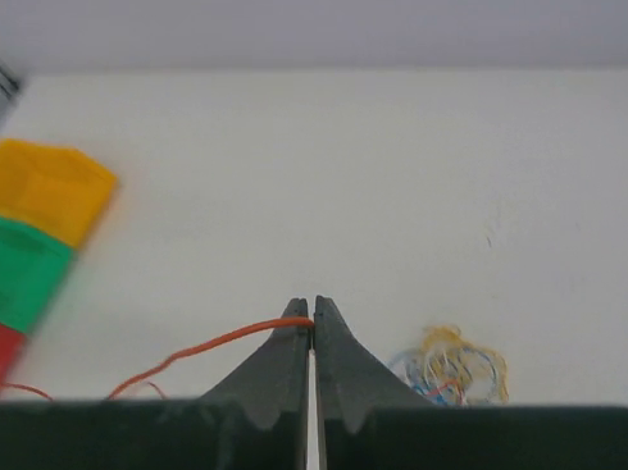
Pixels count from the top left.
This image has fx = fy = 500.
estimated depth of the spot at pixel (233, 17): 72.3 centimeters
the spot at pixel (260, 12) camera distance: 70.8 centimeters
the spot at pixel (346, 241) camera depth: 63.9 centimeters
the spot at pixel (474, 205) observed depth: 64.1 centimeters
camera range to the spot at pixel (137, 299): 63.7 centimeters
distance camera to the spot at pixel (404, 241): 62.7 centimeters
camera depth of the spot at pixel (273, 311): 59.9 centimeters
